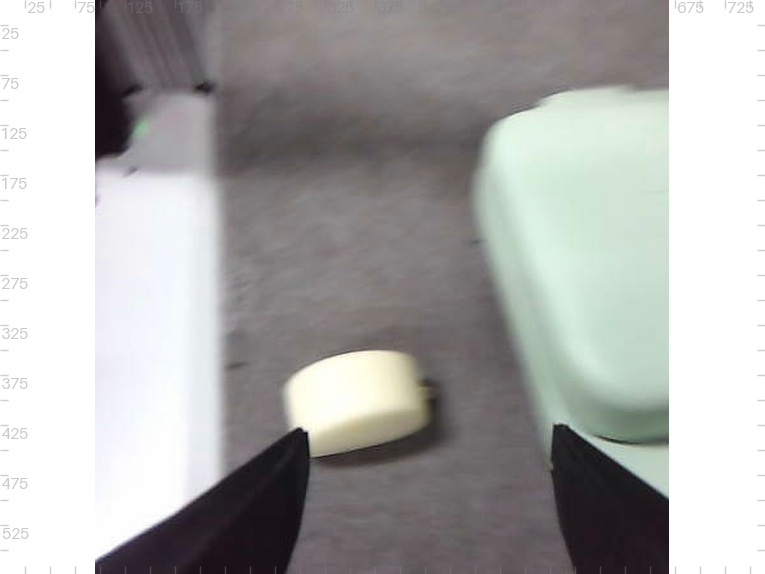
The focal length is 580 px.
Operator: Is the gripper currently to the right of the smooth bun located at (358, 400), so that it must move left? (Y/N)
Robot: Y
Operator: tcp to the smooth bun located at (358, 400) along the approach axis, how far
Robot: roughly 115 mm
